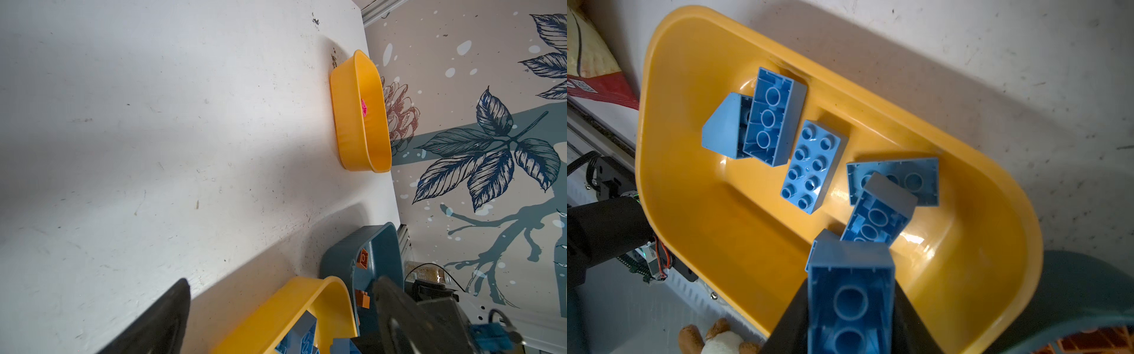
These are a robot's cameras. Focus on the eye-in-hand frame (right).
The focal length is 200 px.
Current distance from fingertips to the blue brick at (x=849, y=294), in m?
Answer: ~0.02 m
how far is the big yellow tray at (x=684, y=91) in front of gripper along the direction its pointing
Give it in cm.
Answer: ~10 cm
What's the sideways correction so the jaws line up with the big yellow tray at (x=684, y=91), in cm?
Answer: 12 cm to the left
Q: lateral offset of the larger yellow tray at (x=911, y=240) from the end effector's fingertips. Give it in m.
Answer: 0.05 m to the right
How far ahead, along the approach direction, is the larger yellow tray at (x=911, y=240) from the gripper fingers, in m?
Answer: ~0.06 m
